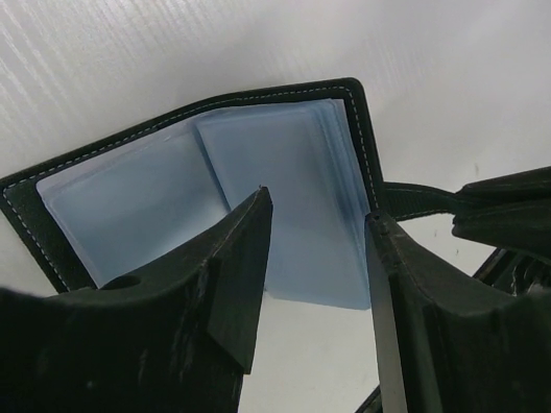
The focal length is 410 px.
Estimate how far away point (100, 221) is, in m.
0.152
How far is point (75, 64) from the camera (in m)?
0.147
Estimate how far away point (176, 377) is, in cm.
6.3
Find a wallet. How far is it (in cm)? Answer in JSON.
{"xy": [96, 212], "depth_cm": 15.0}
